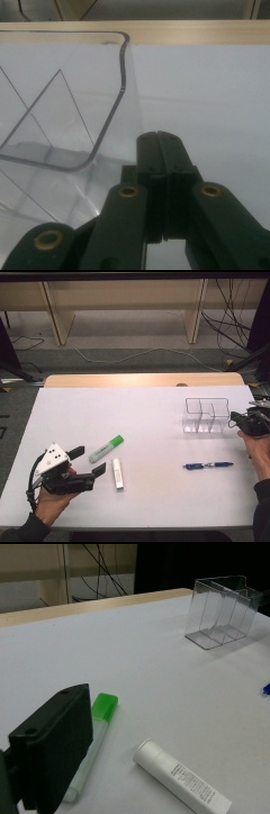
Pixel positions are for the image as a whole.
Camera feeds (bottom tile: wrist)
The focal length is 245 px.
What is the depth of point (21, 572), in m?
1.463
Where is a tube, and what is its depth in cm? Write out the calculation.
Pixel: (181, 776)
Opposite edges: (172, 793), (190, 770)
Size in the image = √((190 - 172)² + (793 - 770)²) = 29 px
True size ≈ 2.4 cm
Distance from the camera = focal length × true size / size in the image = 245 × 2.4 / 29 = 20.3 cm
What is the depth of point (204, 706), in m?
0.307
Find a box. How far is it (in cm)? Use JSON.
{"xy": [221, 610], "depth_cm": 39.2}
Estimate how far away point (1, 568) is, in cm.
138.7
